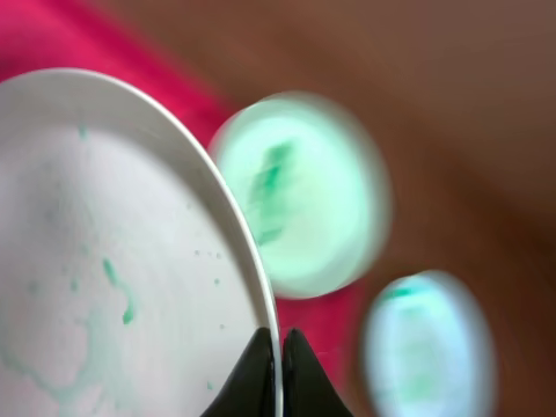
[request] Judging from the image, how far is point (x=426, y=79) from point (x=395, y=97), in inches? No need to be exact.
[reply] About 2 inches.
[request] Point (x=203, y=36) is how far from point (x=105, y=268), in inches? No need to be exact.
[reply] About 12 inches.
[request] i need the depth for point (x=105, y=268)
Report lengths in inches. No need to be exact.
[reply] About 5 inches.
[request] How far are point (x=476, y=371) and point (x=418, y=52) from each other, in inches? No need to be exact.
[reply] About 16 inches.
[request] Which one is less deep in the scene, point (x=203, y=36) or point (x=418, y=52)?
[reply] Point (x=203, y=36).
